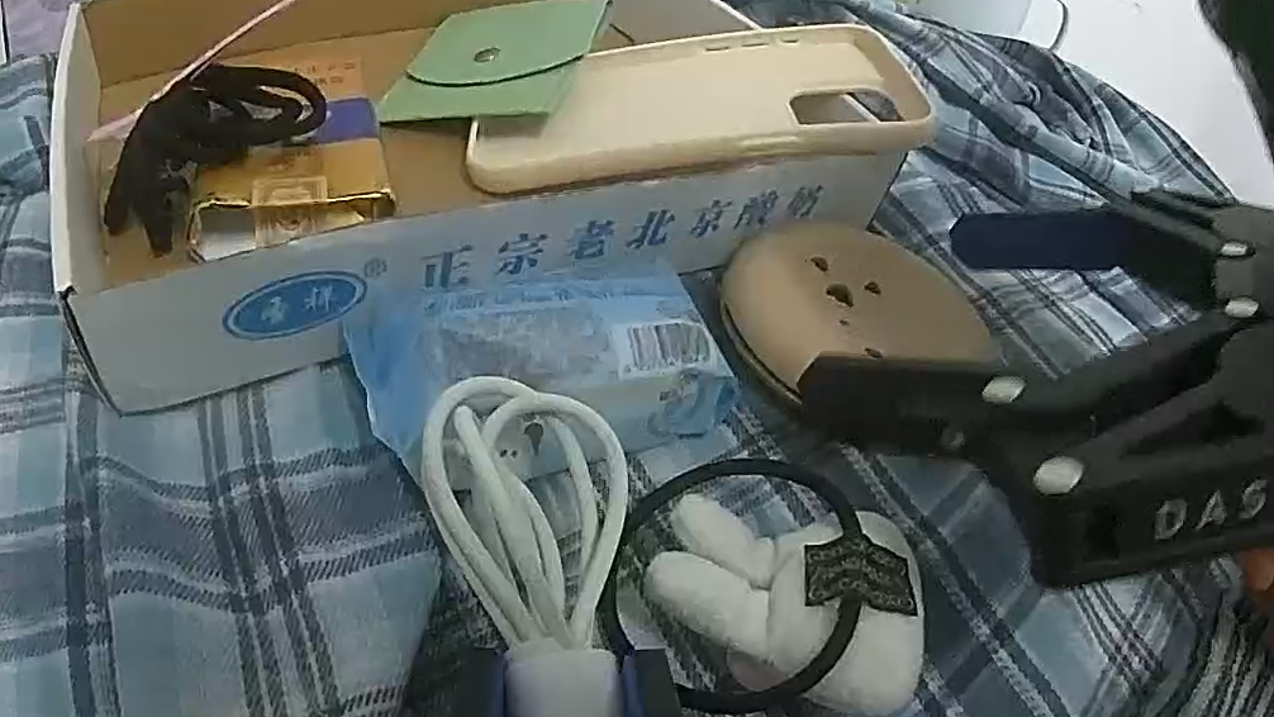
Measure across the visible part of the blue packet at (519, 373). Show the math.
True size ≈ 7.2 cm
Opposite edges: (365, 391), (719, 350)
Apparent size = √((719 - 365)² + (391 - 350)²) = 356 px
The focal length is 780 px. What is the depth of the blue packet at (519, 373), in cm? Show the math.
Distance = focal length × true size / apparent size = 780 × 7.2 / 356 = 15.8 cm
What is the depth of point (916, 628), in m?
0.12
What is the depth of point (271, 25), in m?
0.25
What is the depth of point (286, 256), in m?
0.14
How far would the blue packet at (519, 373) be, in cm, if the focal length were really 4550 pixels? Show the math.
Distance = focal length × true size / apparent size = 4550 × 7.2 / 356 = 92.0 cm
